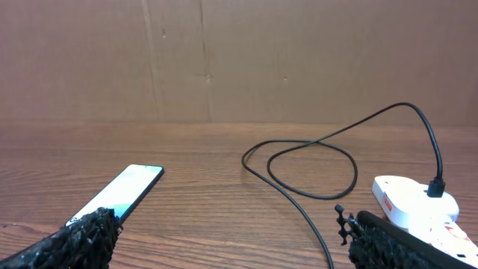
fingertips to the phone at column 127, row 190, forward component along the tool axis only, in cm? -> 24.5 cm.
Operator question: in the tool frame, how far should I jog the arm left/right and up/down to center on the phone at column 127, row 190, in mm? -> Left by 180 mm, down by 175 mm.
